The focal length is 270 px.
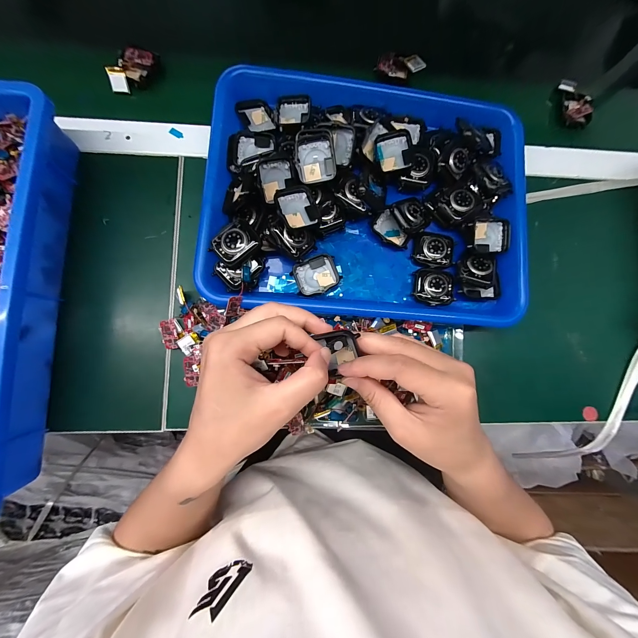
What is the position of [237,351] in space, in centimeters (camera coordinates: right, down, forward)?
(-4.8, 1.9, 16.2)

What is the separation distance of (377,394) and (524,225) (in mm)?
246

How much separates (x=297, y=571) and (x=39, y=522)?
66.9 cm

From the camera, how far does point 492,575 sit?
7.37 inches

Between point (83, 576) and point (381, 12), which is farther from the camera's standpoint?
point (381, 12)

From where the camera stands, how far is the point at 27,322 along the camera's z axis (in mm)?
231

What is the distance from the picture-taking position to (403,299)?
290 millimetres

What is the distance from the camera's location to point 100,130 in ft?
0.985

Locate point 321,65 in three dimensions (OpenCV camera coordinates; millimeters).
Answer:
(8, -767, 830)

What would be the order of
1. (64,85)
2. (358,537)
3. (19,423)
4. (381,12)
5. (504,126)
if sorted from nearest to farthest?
(358,537) → (19,423) → (504,126) → (381,12) → (64,85)

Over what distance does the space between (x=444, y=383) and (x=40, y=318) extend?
338 mm

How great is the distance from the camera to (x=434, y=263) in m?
0.288

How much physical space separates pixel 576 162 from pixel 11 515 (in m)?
1.099

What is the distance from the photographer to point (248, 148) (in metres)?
0.281

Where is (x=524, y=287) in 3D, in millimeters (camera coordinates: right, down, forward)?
(210, -32, 279)

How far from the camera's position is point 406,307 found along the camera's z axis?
289 mm

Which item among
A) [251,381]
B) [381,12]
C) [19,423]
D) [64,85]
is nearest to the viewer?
[251,381]

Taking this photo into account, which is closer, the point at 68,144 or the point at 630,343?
the point at 68,144

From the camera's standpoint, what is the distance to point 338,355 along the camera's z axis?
0.214 meters

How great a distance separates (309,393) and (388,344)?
0.068 meters

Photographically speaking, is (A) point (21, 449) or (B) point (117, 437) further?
(B) point (117, 437)

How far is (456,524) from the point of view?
0.740ft

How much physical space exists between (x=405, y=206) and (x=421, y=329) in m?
0.128
